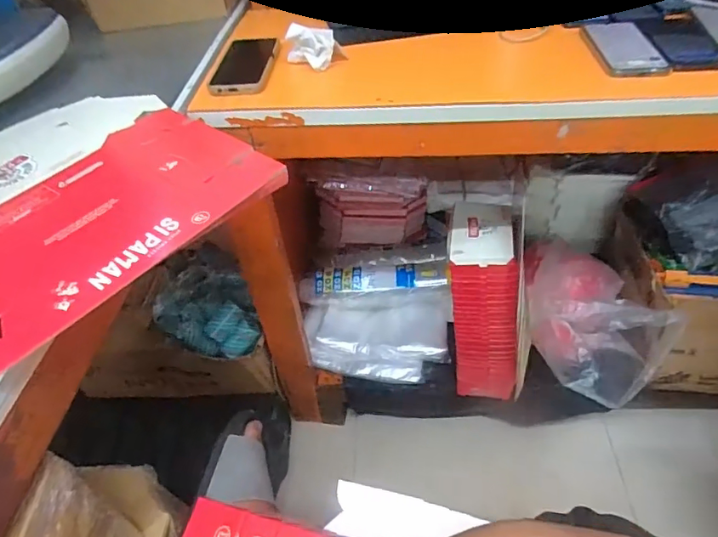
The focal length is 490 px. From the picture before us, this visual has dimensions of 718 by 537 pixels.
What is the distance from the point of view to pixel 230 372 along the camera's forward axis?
40.88 inches

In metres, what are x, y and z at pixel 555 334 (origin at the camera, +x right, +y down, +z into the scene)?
(0.397, 0.133, 0.983)

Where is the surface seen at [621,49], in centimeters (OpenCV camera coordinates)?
(36.0, -30.1, 67.1)

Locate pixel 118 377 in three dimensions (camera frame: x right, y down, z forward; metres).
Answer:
(-0.553, 0.251, 1.123)

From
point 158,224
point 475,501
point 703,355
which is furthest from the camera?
point 475,501

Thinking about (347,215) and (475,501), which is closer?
(475,501)

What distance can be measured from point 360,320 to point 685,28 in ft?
2.73

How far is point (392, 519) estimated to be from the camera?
1.584 ft

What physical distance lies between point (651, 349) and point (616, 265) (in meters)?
0.23

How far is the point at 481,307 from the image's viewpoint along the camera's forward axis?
34.65 inches

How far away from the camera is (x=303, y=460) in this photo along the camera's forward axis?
1.16m

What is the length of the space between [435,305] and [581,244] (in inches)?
17.55

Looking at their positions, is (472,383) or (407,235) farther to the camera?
(407,235)

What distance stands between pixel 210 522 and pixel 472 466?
82.0 cm

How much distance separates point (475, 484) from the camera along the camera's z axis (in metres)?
1.09

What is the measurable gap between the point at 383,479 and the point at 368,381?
0.24 meters

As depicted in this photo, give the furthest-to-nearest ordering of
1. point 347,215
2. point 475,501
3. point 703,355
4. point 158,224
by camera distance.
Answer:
point 347,215 → point 475,501 → point 703,355 → point 158,224

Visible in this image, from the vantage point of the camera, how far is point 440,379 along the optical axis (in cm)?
108.4

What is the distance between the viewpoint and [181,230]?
1.456 ft

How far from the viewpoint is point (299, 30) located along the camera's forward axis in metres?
0.69

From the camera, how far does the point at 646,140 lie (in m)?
0.64

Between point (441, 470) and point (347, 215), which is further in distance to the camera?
point (347, 215)

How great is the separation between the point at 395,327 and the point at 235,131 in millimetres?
676
